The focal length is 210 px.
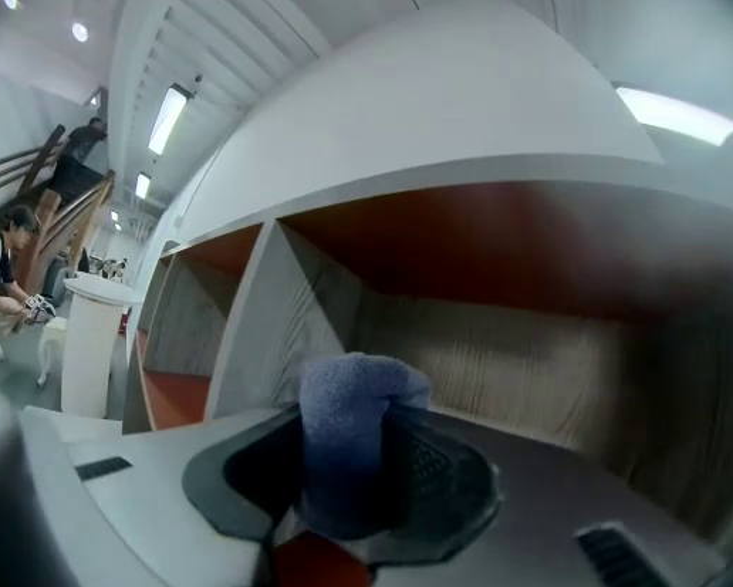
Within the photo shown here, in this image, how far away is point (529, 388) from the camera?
0.436 feet

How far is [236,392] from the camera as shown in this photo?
97 mm

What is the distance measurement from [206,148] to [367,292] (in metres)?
3.025

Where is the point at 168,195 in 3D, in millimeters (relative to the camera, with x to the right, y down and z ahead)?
(-3505, -1809, 2757)

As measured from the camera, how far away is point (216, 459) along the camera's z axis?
0.128ft

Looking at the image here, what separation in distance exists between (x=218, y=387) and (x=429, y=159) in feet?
1.025

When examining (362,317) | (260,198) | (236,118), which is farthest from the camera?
(236,118)

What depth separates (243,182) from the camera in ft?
1.989

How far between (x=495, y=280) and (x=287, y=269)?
12.6 centimetres

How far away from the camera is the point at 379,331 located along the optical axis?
206mm

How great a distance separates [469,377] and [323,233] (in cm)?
15.2

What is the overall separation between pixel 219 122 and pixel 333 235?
264.8 cm

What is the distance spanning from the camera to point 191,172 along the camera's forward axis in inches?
87.17

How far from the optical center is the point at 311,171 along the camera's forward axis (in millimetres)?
385

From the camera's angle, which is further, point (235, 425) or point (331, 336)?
point (331, 336)

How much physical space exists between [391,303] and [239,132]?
170.7 centimetres

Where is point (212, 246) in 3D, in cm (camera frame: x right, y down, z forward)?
(-17.1, -5.4, 20.3)

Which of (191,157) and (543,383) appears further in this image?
(191,157)

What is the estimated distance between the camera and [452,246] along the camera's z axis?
101mm

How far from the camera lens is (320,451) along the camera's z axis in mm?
73

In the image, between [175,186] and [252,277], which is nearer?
[252,277]

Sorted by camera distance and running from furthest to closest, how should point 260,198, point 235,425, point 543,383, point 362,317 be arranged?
1. point 260,198
2. point 362,317
3. point 543,383
4. point 235,425

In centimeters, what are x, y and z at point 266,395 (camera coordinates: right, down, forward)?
(-6.0, 6.2, 11.3)
